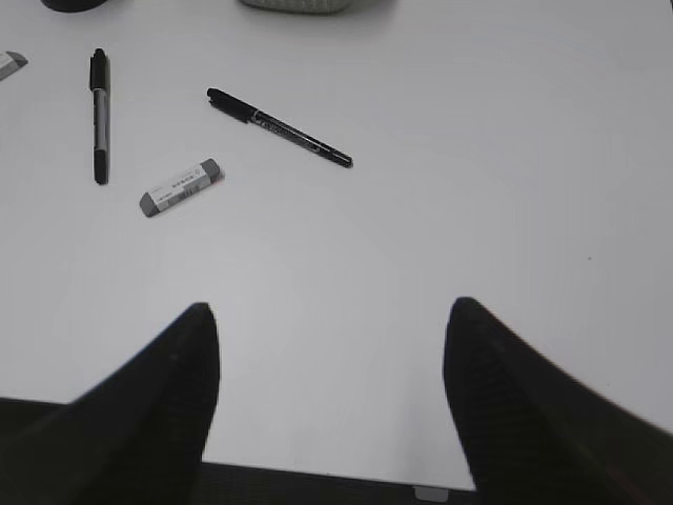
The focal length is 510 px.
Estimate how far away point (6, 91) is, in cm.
44.5
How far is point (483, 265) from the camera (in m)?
0.367
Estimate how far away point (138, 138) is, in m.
0.422
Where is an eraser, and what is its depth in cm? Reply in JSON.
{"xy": [181, 188], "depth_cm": 38.7}
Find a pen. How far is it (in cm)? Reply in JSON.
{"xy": [279, 128], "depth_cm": 41.9}
